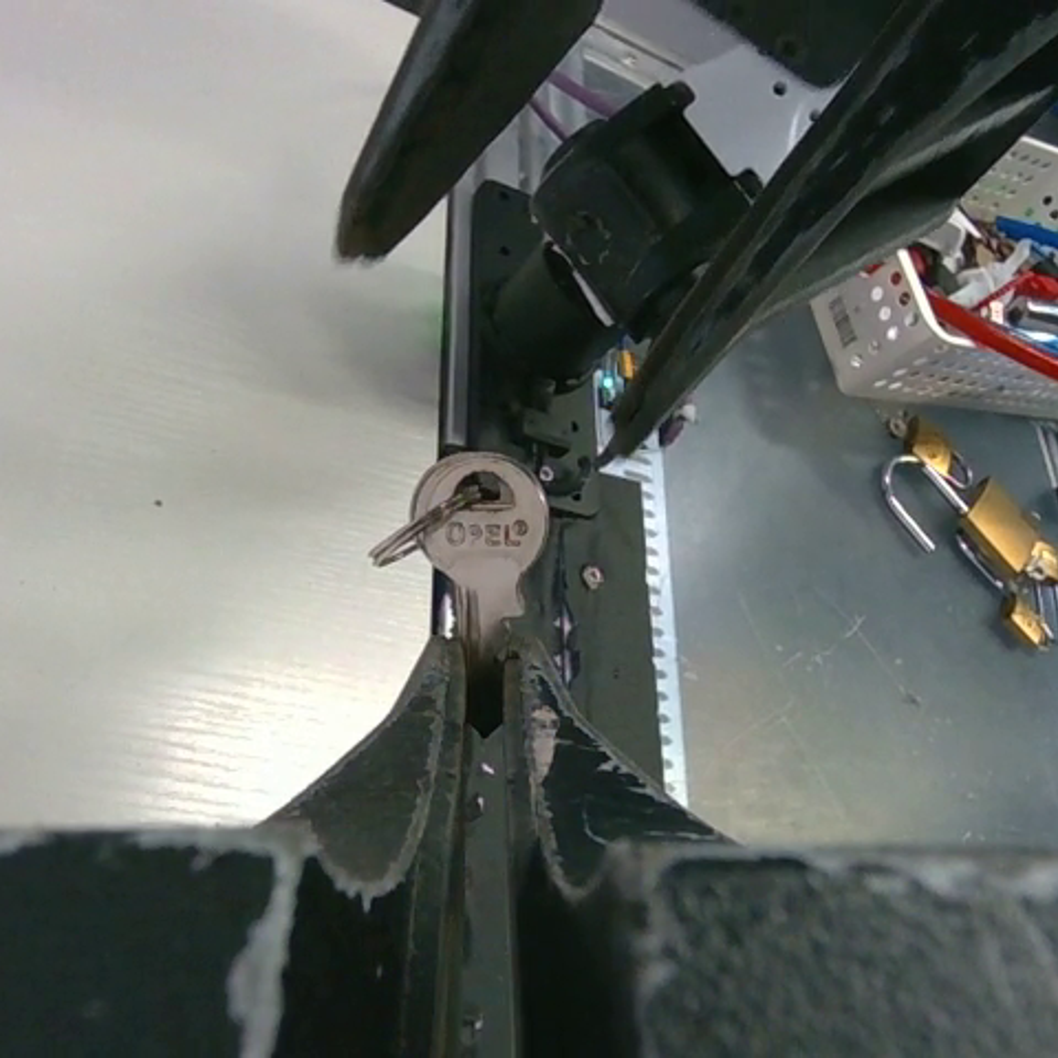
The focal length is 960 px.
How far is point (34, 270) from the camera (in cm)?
39.0
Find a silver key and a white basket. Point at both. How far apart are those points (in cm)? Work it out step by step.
Silver key: at (481, 545), depth ≈ 13.5 cm
White basket: at (909, 362), depth ≈ 59.2 cm
Offset in the image plane ≈ 27.9 cm
Depth offset = 59.2 - 13.5 = 45.7 cm
Distance = √(offset in the image plane² + depth offset²) = √(27.9² + 45.7²) = 53.5 cm
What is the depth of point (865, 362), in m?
0.605
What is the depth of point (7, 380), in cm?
36.7
